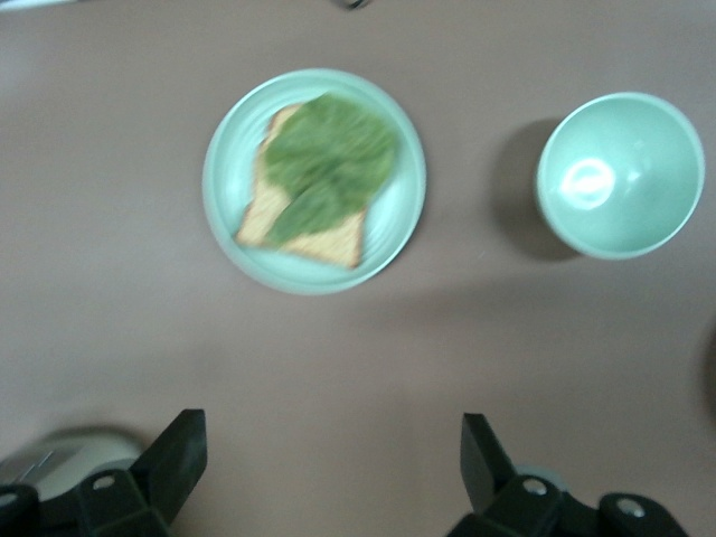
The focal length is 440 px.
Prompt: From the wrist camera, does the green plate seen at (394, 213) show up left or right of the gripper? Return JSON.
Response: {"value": "right"}

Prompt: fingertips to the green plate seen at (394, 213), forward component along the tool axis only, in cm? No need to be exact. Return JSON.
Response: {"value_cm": 26}

